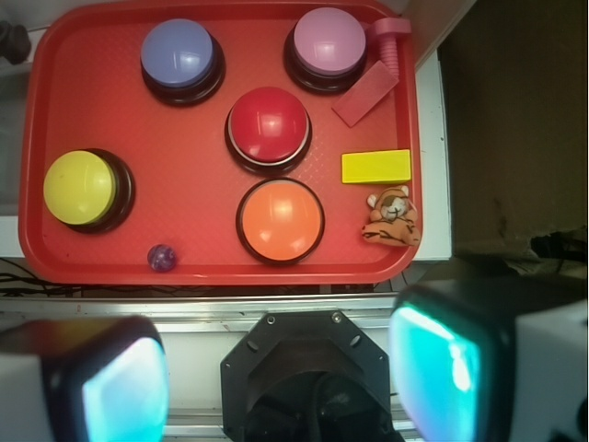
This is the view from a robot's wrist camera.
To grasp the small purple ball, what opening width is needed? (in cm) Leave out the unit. 2.6
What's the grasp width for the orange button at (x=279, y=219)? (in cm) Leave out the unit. 8.3
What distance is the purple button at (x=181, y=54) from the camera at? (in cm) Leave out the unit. 28.7
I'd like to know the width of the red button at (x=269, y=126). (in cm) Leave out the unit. 8.1
